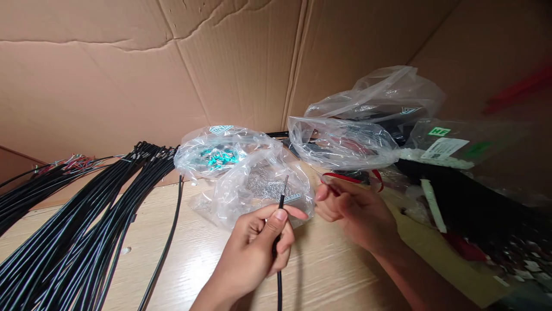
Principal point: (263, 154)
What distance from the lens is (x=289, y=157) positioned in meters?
0.470

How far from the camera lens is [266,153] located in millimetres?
278

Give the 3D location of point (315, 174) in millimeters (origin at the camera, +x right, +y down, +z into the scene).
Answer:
(149, 77, 386)

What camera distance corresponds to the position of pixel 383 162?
0.288 metres

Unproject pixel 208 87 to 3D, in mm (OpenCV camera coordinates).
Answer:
(-131, -214, 326)

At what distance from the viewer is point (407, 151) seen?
1.192 ft

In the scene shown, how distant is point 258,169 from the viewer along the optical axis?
0.340 metres

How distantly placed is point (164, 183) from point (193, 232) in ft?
0.581

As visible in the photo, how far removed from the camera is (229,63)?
0.294 metres

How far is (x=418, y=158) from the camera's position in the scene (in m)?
0.342

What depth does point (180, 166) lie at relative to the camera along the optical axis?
294 millimetres

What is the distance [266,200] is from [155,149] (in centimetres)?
38.3

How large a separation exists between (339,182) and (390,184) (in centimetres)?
30.1

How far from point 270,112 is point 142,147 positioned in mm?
399

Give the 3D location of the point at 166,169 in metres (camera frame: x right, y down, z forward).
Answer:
(-0.263, 0.056, 0.368)

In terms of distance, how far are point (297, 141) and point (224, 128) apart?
20.4 centimetres

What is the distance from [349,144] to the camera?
16.26 inches

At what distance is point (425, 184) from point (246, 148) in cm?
46.0
